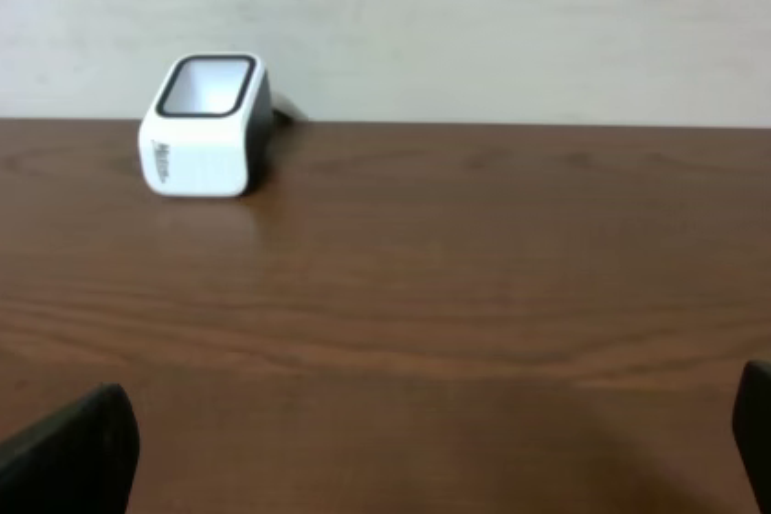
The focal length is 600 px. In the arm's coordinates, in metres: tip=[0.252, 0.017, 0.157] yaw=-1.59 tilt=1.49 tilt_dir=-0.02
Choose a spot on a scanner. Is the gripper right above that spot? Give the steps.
Scanner: at (206, 125)
Where the gripper would land: below the image
Offset right in the image ≈ -0.169 m
Offset up in the image ≈ 0.365 m
Image right, in the arm's axes = (cos(yaw), sin(yaw)) = (cos(-1.59), sin(-1.59)) = (-0.019, -1.000)
Image up, in the arm's axes = (-sin(yaw), cos(yaw)) = (1.000, -0.019)
Move = offset right × image right + offset up × image up = -0.169 × (-0.019, -1.000) + 0.365 × (1.000, -0.019) = (0.368, 0.162) m
Target = tip + move = (0.252, 0.017) + (0.368, 0.162) = (0.620, 0.179) m
Distance to move = √(0.368² + 0.162²) = 0.402 m
Lined up (within 0.02 m)? 0.402 ≥ 0.02, so no
